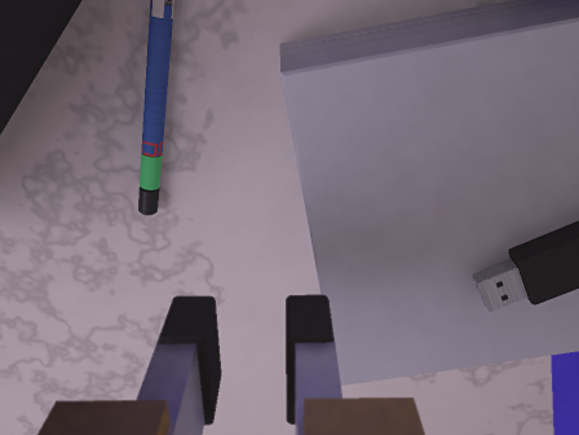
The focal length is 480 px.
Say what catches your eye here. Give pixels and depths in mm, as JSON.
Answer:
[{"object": "pen", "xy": [158, 49], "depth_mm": 148}, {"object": "box", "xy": [502, 168], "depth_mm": 125}]

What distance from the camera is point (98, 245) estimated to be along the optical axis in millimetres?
189

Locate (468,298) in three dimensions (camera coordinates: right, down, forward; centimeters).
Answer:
(5.4, 2.5, 14.5)

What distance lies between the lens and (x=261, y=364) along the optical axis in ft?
0.73

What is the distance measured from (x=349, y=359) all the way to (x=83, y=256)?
0.11 m

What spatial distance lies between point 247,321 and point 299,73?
0.13 m

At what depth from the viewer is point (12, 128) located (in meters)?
0.17

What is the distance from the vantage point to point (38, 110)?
16.3 centimetres

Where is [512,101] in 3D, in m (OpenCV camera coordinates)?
(0.055, -0.029, 0.117)

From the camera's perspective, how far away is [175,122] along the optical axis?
0.17 meters

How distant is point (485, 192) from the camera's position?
0.13 meters

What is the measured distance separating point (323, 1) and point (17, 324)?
18.1 cm

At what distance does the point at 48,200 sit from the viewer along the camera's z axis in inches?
7.07

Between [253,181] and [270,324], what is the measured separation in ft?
0.23

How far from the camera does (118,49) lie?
6.08 inches
